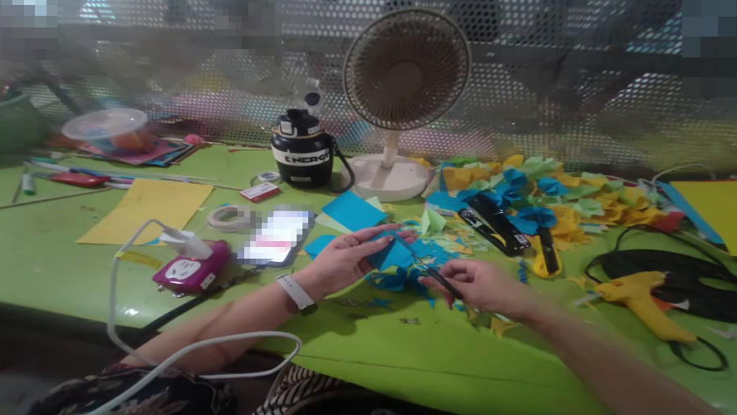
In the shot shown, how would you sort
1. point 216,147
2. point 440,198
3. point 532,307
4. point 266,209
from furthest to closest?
point 216,147
point 440,198
point 266,209
point 532,307

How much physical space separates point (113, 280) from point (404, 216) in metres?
0.423

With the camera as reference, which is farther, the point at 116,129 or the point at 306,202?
the point at 116,129

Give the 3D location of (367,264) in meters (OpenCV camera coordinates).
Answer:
(-0.002, 0.095, 0.317)

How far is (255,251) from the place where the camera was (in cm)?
38.5

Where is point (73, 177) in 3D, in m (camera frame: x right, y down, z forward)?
(-0.621, -0.083, 0.537)

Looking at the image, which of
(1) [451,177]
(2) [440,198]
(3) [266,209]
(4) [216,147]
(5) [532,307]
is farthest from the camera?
(4) [216,147]

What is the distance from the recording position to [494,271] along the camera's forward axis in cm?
26.9

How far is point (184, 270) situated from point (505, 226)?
19.24 inches

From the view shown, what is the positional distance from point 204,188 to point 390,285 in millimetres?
459

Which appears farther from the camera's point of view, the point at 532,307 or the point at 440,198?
the point at 440,198

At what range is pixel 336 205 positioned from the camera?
0.503 meters

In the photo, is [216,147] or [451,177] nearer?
[451,177]

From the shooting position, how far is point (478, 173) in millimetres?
590

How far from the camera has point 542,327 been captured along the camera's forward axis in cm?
23.4

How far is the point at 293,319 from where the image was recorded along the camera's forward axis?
0.293 m

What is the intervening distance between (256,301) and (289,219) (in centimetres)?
22.7

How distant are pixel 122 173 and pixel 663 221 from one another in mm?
1078

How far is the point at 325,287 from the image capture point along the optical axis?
0.279 m

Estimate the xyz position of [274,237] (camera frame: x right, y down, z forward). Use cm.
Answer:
(-15.5, 6.5, 41.3)

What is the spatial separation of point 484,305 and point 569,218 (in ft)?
1.162

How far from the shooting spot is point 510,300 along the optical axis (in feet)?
0.798

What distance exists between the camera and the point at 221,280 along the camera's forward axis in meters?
0.335
